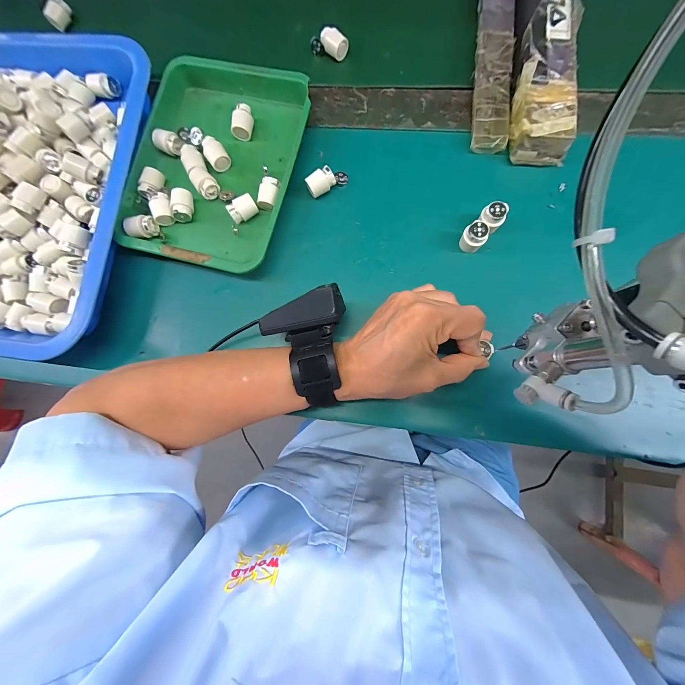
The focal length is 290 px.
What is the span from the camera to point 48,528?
0.146m

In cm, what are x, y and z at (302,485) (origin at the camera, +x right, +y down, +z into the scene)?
(-3.2, 11.5, 23.4)

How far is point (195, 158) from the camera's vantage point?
29.6cm

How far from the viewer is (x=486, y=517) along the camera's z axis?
0.849 ft

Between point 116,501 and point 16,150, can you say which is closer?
point 116,501

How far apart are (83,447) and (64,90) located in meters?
0.395

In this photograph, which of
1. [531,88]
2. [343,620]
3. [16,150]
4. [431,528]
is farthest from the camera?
[16,150]

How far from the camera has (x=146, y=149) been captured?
30.3cm

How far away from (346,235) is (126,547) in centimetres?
28.4

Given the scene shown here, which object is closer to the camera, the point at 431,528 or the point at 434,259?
the point at 431,528

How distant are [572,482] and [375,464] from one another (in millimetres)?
924

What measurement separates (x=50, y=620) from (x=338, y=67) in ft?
1.641

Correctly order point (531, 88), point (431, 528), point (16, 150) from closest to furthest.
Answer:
point (431, 528), point (531, 88), point (16, 150)

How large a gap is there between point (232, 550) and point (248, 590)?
0.038 meters

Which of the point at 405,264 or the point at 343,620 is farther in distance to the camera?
the point at 405,264

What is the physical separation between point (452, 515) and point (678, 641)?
13.6 cm

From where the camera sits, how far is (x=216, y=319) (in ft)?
0.993

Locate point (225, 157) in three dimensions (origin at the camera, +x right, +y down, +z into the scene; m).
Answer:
(-0.121, -0.191, 0.299)

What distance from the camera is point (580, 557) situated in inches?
33.58

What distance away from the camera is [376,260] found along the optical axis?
0.289 m

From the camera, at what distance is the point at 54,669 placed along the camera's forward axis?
0.367ft

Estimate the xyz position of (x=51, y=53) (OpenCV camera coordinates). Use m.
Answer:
(-0.309, -0.306, 0.307)

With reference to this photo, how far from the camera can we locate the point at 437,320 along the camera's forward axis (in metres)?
0.193
